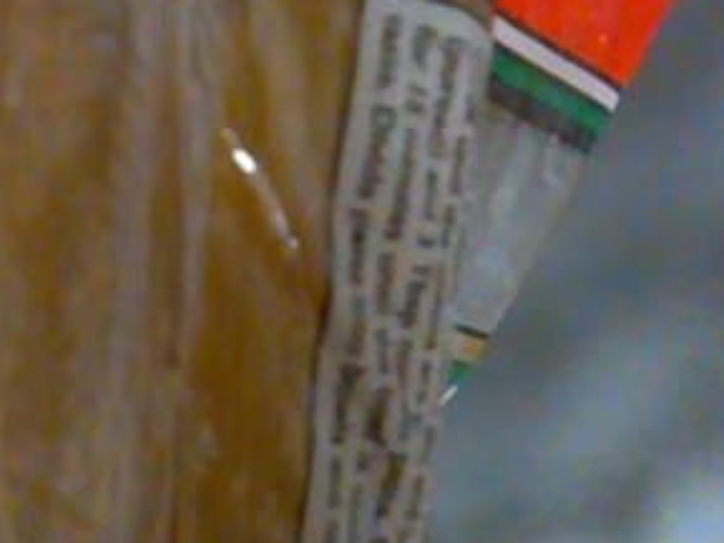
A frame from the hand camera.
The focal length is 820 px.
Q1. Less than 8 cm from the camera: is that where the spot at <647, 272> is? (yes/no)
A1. No.

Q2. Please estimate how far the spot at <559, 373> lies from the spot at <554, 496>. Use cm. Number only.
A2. 1.9

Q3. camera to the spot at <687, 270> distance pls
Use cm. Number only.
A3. 12.4

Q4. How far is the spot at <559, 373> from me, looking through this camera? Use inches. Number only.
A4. 4.9

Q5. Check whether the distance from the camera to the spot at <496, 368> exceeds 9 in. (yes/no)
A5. No.

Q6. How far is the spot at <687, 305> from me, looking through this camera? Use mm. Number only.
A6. 125

